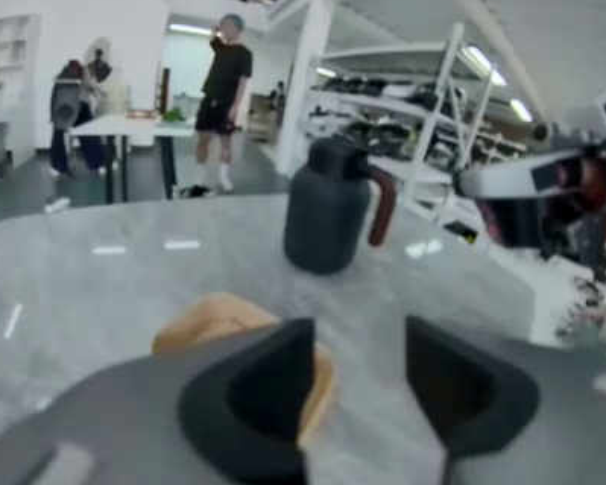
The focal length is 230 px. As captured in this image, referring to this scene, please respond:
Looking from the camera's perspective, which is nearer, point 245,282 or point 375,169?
point 375,169

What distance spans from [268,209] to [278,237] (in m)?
0.13

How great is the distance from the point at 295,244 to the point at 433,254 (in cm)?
34.0

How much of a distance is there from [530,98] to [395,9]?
285.9cm

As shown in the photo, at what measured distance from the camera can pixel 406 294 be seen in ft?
1.23

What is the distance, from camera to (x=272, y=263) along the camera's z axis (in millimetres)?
408

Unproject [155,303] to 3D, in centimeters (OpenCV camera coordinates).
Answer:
(-20.3, 8.6, 30.3)

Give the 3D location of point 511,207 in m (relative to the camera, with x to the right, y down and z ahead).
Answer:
(0.171, -0.024, 0.139)

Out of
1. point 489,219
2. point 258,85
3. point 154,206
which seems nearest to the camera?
point 489,219

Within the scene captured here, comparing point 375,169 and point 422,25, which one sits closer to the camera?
point 375,169

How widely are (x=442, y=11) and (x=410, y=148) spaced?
82.40 inches

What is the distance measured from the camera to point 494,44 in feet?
4.58

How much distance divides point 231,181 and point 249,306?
2.60 meters

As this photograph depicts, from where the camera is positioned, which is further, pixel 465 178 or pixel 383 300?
pixel 383 300

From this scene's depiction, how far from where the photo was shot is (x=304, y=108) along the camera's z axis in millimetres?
2563

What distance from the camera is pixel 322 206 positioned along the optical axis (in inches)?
12.44

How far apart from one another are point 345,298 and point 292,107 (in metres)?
2.86

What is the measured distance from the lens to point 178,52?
152.47 inches

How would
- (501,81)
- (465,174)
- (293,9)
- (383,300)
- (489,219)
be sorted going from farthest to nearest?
(293,9) > (501,81) > (383,300) > (489,219) > (465,174)

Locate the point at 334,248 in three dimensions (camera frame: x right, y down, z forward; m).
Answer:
(0.049, 0.010, 0.356)

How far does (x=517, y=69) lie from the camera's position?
1.68 metres

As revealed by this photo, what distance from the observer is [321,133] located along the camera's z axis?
2.11 m

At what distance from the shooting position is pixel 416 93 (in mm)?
1153
